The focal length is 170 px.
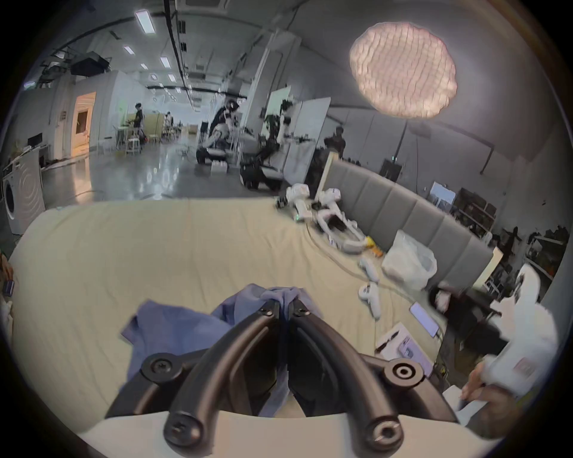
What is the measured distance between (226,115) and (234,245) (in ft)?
11.908

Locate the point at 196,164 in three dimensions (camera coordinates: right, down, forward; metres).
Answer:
(-1.987, -1.431, 3.220)

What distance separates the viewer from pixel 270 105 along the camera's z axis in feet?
11.443

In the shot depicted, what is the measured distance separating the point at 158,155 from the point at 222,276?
471.2cm

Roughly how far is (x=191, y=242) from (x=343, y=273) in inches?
21.78

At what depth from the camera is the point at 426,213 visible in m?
0.619

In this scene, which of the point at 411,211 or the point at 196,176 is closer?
the point at 411,211

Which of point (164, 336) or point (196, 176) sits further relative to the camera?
point (196, 176)

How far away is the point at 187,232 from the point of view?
550 mm

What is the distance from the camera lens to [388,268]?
65.7cm

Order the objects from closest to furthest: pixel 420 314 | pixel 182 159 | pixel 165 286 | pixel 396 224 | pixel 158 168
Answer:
pixel 165 286
pixel 420 314
pixel 396 224
pixel 158 168
pixel 182 159

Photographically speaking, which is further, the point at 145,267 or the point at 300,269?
the point at 300,269

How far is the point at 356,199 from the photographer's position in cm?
95.2

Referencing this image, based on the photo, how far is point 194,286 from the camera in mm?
376

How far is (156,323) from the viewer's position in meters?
0.247

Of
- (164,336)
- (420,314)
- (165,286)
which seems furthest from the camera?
(420,314)

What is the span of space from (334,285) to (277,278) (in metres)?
0.193

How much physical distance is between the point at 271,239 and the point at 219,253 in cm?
22.1

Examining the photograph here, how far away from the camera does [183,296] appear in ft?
1.117

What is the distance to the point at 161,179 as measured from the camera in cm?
213.3

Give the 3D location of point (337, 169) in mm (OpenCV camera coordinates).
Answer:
(338, -407, 1063)

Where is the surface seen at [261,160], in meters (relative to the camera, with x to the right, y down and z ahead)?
(-0.408, -1.098, 2.530)

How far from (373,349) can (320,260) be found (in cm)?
37.1
